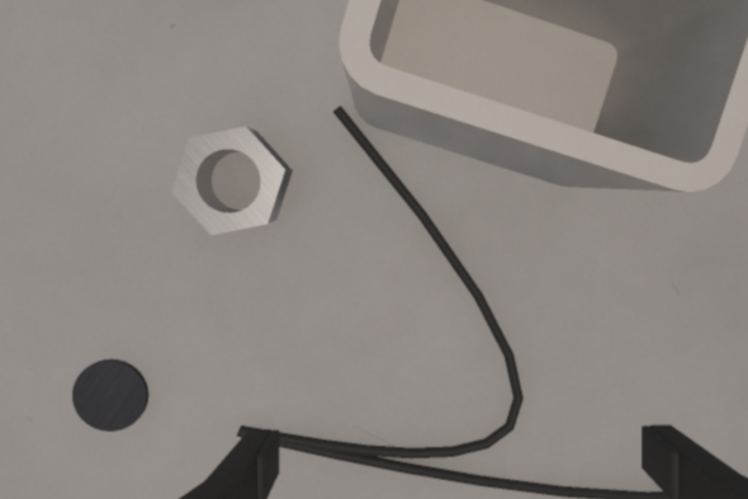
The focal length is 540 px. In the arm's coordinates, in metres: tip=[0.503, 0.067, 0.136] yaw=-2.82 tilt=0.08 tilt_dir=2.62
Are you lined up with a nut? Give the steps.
Nut: pixel (200, 180)
Spot straight below the gripper: (438, 378)
Offset right in the picture ≈ -0.080 m
Offset up in the picture ≈ 0.074 m
Picture right, in the arm's axes = (cos(yaw), sin(yaw)) = (cos(-2.82), sin(-2.82)) = (-0.949, -0.316)
Picture up, in the arm's axes = (-sin(yaw), cos(yaw)) = (0.316, -0.949)
Move = offset right · picture right + offset up · picture up = -0.080 · (-0.949, -0.316) + 0.074 · (0.316, -0.949) = (0.099, -0.045) m
Goal = tip + move = (0.503, 0.067) + (0.099, -0.045) = (0.602, 0.022) m
Length of the move = √(0.099² + (-0.045)²) = 0.109 m
Lined up (within 0.02 m)? 0.109 ≥ 0.02, so no
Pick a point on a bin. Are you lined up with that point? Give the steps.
Bin: pixel (568, 39)
Spot straight below the gripper: (438, 378)
Offset right in the picture ≈ 0.046 m
Offset up in the picture ≈ 0.123 m
Picture right, in the arm's axes = (cos(yaw), sin(yaw)) = (cos(-2.82), sin(-2.82)) = (-0.949, -0.316)
Picture up, in the arm's axes = (-sin(yaw), cos(yaw)) = (0.316, -0.949)
Move = offset right · picture right + offset up · picture up = 0.046 · (-0.949, -0.316) + 0.123 · (0.316, -0.949) = (-0.005, -0.131) m
Goal = tip + move = (0.503, 0.067) + (-0.005, -0.131) = (0.498, -0.064) m
Length of the move = √((-0.005)² + (-0.131)²) = 0.131 m
Lined up (within 0.02 m)? 0.131 ≥ 0.02, so no
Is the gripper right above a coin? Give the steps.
Coin: pixel (110, 395)
Spot straight below the gripper: (438, 378)
Offset right in the picture ≈ -0.117 m
Offset up in the picture ≈ -0.002 m
Picture right, in the arm's axes = (cos(yaw), sin(yaw)) = (cos(-2.82), sin(-2.82)) = (-0.949, -0.316)
Picture up, in the arm's axes = (-sin(yaw), cos(yaw)) = (0.316, -0.949)
Move = offset right · picture right + offset up · picture up = -0.117 · (-0.949, -0.316) + (-0.002) · (0.316, -0.949) = (0.110, 0.039) m
Goal = tip + move = (0.503, 0.067) + (0.110, 0.039) = (0.613, 0.106) m
Length of the move = √(0.110² + 0.039²) = 0.117 m
Lined up (within 0.02 m)? 0.117 ≥ 0.02, so no
